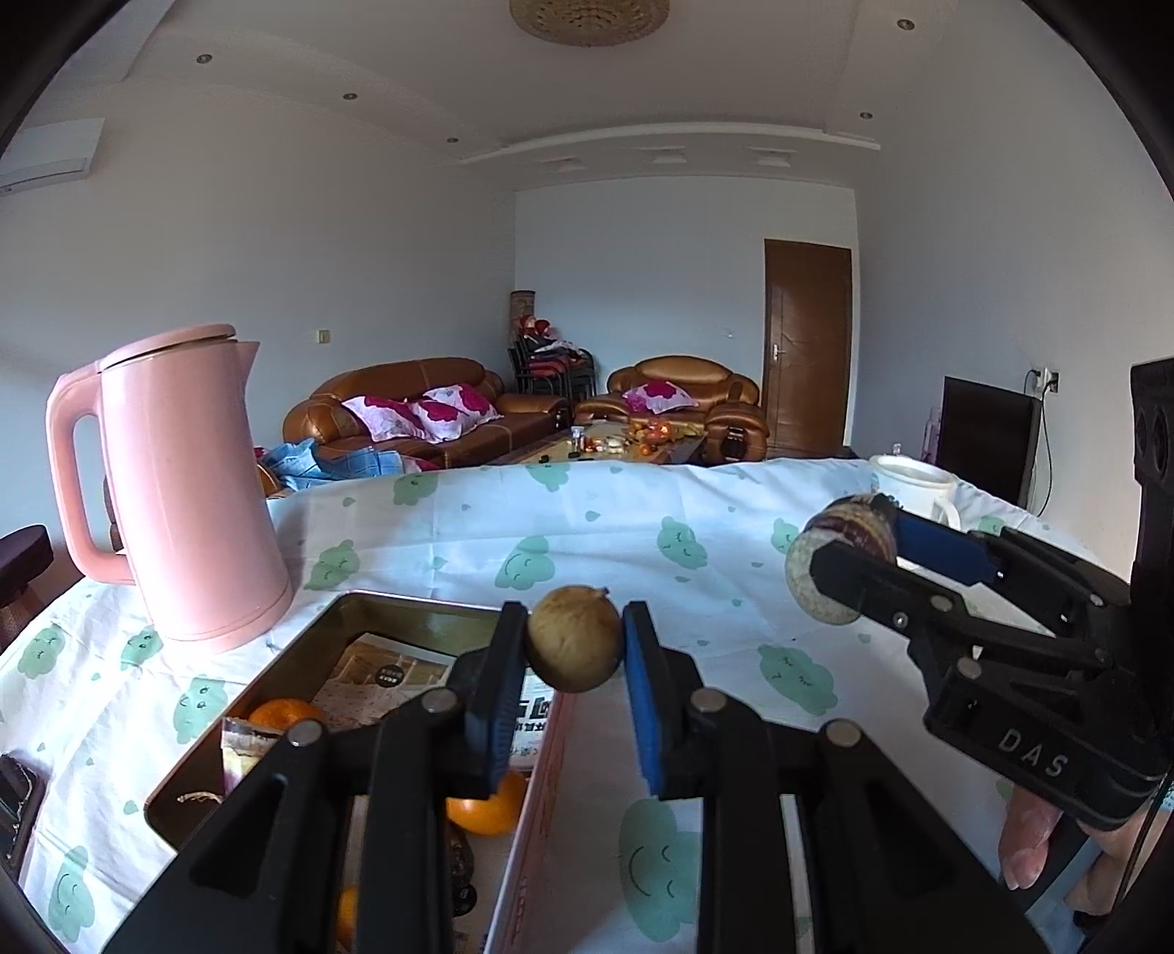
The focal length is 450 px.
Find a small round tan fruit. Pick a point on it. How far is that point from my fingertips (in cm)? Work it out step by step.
Where the fingertips would meet: pixel (574, 619), depth ≈ 13.1 cm
Small round tan fruit: pixel (572, 634), depth ≈ 10.3 cm
Forward = object depth − fingertip depth = 10.3 − 13.1 = -2.8 cm
Right of the fingertips ≈ 0.0 cm
Down from the fingertips ≈ -0.4 cm
Straight-line distance = √(forward² + right² + down²) = √((-2.8)² + 0.0² + (-0.4)²) = 2.8 cm
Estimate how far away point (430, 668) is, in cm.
25.4
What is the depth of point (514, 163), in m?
3.33
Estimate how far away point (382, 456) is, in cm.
151.4
